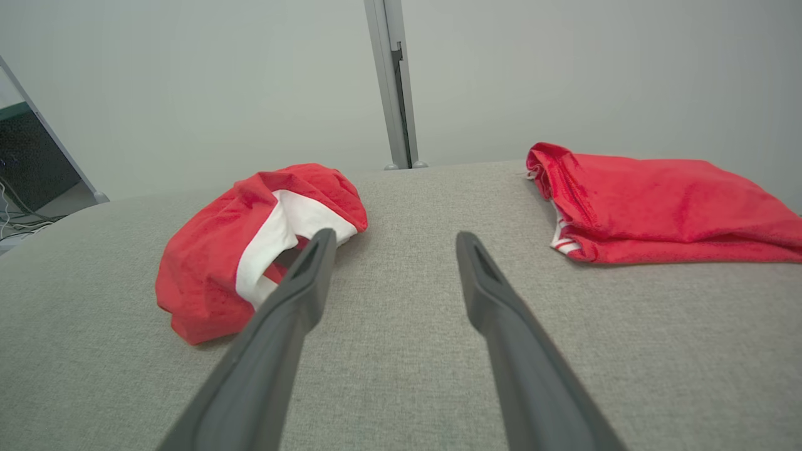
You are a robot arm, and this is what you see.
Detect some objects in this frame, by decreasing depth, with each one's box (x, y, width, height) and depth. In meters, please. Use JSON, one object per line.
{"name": "red cloth", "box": [527, 143, 275, 121], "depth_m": 0.250}
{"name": "red cloth", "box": [155, 163, 213, 182], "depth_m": 0.198}

